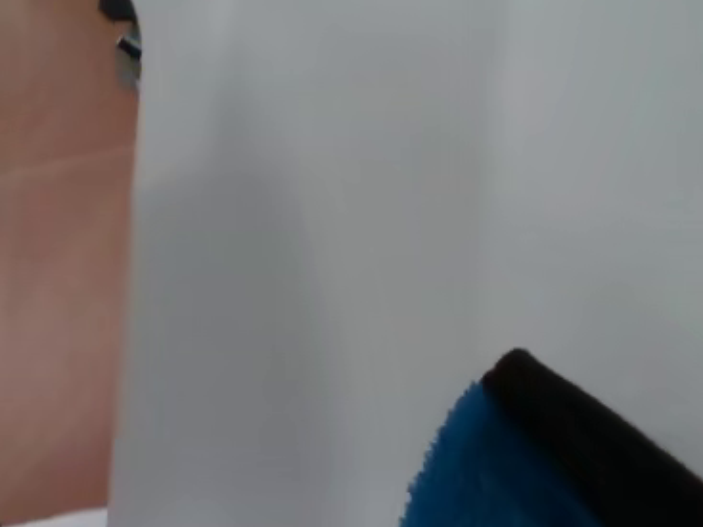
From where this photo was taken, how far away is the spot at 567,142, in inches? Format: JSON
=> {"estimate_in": 8.5}
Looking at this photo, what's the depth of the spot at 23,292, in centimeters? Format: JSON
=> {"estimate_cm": 56.6}
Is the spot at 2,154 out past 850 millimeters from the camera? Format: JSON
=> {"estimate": false}
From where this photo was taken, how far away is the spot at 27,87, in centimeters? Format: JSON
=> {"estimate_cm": 62.0}
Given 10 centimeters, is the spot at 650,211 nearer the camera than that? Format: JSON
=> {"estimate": false}
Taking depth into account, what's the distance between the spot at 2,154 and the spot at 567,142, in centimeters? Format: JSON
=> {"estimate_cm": 45.1}
